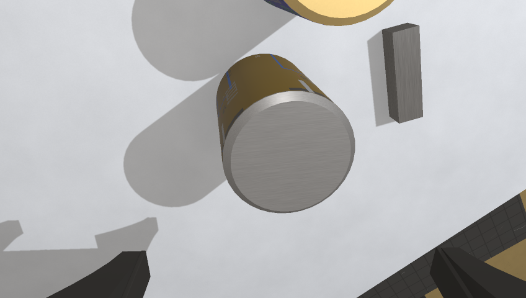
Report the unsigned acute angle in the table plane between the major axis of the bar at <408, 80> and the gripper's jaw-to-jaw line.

Approximately 77°.

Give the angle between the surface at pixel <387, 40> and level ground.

Approximately 90°.

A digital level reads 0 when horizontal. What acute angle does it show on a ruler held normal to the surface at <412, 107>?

Approximately 90°.

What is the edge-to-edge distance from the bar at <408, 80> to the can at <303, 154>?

Approximately 6.7 cm.

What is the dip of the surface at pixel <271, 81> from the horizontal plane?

Approximately 90°.

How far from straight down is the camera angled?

Approximately 26°.

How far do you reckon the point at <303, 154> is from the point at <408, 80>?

Approximately 14.2 cm.

